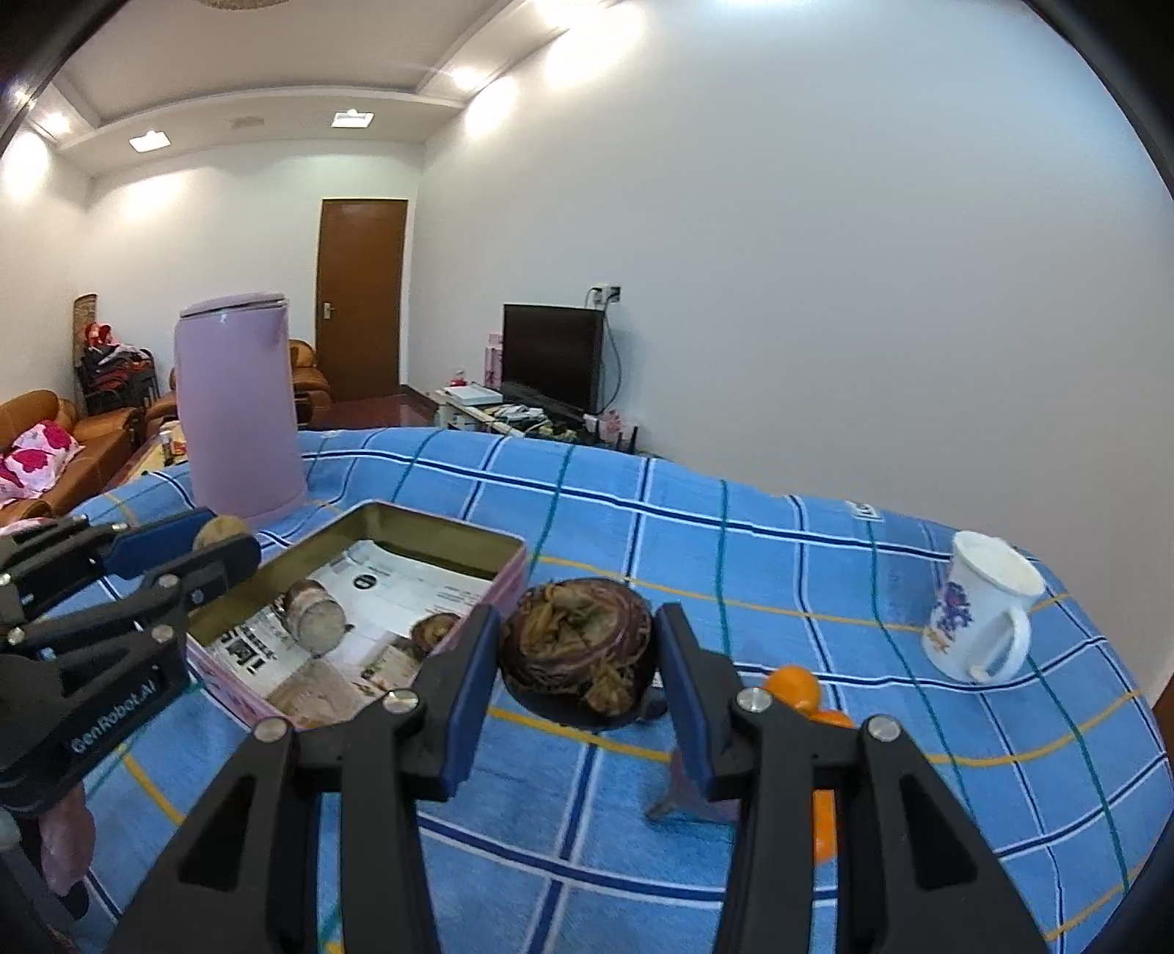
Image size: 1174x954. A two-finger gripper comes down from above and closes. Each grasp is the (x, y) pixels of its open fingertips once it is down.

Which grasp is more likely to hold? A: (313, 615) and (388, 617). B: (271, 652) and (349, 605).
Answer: B

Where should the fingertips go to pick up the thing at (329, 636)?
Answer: [[267, 650], [359, 609]]

